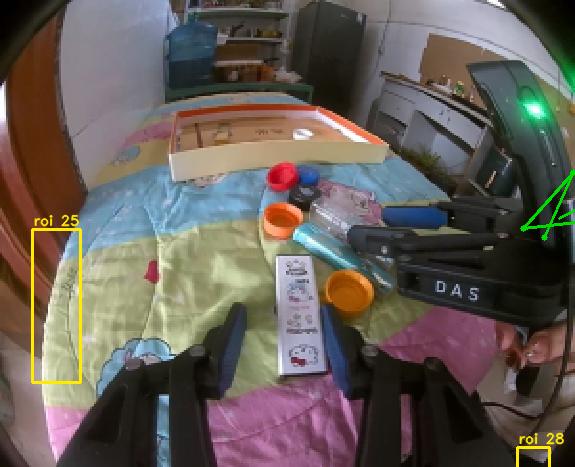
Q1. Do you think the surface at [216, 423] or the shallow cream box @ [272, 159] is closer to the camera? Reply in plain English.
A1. The surface at [216, 423], by the look of it.

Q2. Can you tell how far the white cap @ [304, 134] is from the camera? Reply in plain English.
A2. The white cap @ [304, 134] sits about 31 centimeters away.

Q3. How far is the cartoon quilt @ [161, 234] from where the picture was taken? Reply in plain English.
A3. Maybe 16 centimeters.

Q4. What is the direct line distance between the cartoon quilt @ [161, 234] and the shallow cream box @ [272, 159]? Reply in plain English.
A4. Around 15 centimeters.

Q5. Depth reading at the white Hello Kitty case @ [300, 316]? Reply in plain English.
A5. 12 centimeters from the camera.

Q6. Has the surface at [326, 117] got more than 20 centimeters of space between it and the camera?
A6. Yes

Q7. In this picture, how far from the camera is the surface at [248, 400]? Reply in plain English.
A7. I'd estimate 9 centimeters.

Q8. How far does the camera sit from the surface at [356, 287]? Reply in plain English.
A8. I'd say 14 centimeters.

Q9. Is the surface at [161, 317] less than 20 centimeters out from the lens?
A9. Yes

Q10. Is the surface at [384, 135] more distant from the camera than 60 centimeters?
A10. Yes

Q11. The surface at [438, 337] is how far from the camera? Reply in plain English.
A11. Maybe 12 centimeters.

